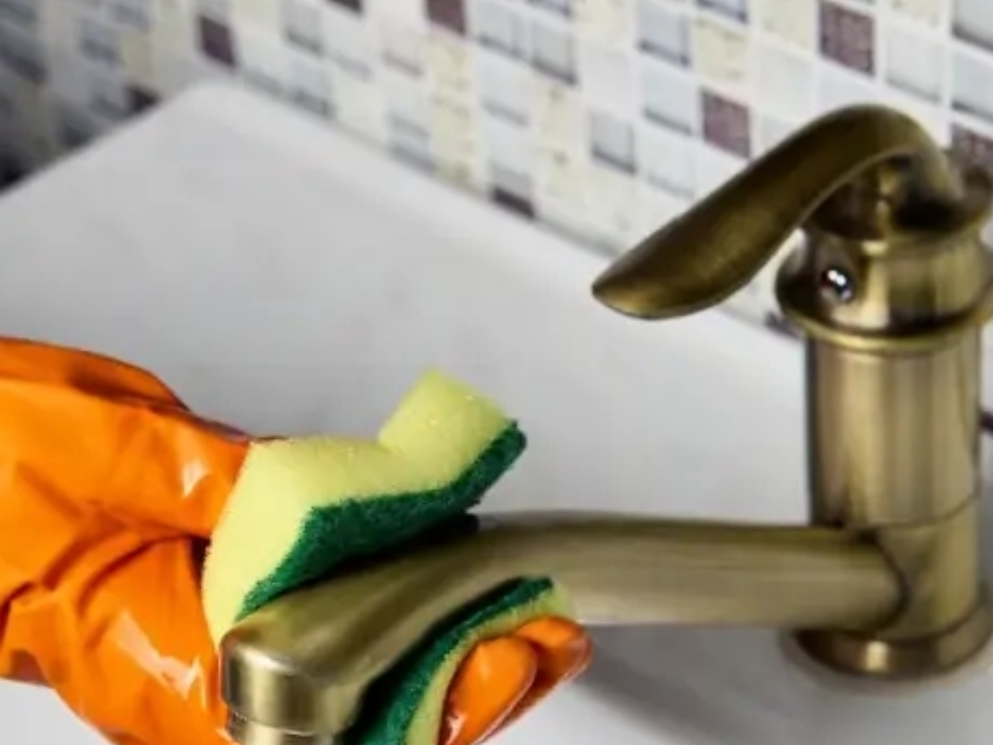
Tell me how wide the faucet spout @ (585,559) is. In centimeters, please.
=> 2.5 cm.
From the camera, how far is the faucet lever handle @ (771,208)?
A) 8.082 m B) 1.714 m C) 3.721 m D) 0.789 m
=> D) 0.789 m
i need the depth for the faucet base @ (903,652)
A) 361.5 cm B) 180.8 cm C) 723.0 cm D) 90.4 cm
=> D) 90.4 cm
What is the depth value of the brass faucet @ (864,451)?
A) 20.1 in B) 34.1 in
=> B) 34.1 in
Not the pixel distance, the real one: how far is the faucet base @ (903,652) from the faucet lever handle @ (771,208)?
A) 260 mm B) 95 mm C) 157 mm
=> C) 157 mm
